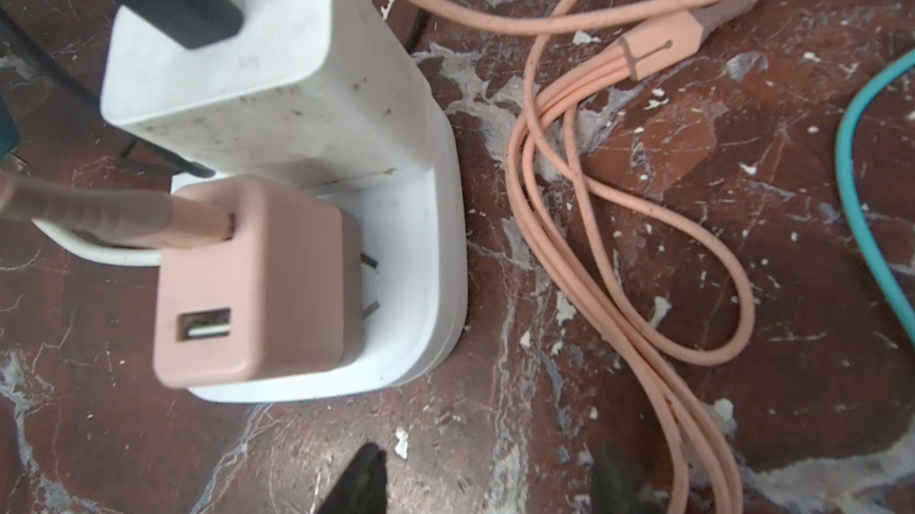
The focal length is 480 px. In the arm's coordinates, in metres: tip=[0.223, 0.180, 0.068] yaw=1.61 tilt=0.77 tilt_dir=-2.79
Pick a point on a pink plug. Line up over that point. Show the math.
Pink plug: pixel (252, 293)
Going straight down, the gripper lands at: (534, 413)
Gap right in the picture ≈ -0.042 m
Gap up in the picture ≈ 0.032 m
Picture right, in the arm's axes = (cos(yaw), sin(yaw)) = (cos(1.61), sin(1.61)) = (-0.039, 0.999)
Picture up, in the arm's axes = (-sin(yaw), cos(yaw)) = (-0.999, -0.039)
Move = gap right × picture right + gap up × picture up = -0.042 × (-0.039, 0.999) + 0.032 × (-0.999, -0.039) = (-0.030, -0.043) m
Target = tip + move = (0.223, 0.180) + (-0.030, -0.043) = (0.193, 0.137) m
Length of the move = √((-0.030)² + (-0.043)²) = 0.052 m
Lined up before the move (within 0.02 m)? 0.052 ≥ 0.02, so no
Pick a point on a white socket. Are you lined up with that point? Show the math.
White socket: pixel (416, 345)
Going straight down, the gripper lands at: (534, 413)
Gap right in the picture ≈ -0.027 m
Gap up in the picture ≈ 0.020 m
Picture right, in the arm's axes = (cos(yaw), sin(yaw)) = (cos(1.61), sin(1.61)) = (-0.039, 0.999)
Picture up, in the arm's axes = (-sin(yaw), cos(yaw)) = (-0.999, -0.039)
Move = gap right × picture right + gap up × picture up = -0.027 × (-0.039, 0.999) + 0.020 × (-0.999, -0.039) = (-0.019, -0.028) m
Target = tip + move = (0.223, 0.180) + (-0.019, -0.028) = (0.204, 0.152) m
Length of the move = √((-0.019)² + (-0.028)²) = 0.034 m
Lined up (within 0.02 m)? 0.034 ≥ 0.02, so no
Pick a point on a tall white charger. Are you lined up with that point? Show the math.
Tall white charger: pixel (260, 56)
Going straight down, the gripper lands at: (534, 413)
Gap right in the picture ≈ -0.034 m
Gap up in the picture ≈ 0.072 m
Picture right, in the arm's axes = (cos(yaw), sin(yaw)) = (cos(1.61), sin(1.61)) = (-0.039, 0.999)
Picture up, in the arm's axes = (-sin(yaw), cos(yaw)) = (-0.999, -0.039)
Move = gap right × picture right + gap up × picture up = -0.034 × (-0.039, 0.999) + 0.072 × (-0.999, -0.039) = (-0.071, -0.037) m
Target = tip + move = (0.223, 0.180) + (-0.071, -0.037) = (0.152, 0.143) m
Length of the move = √((-0.071)² + (-0.037)²) = 0.080 m
Lined up (within 0.02 m)? 0.080 ≥ 0.02, so no
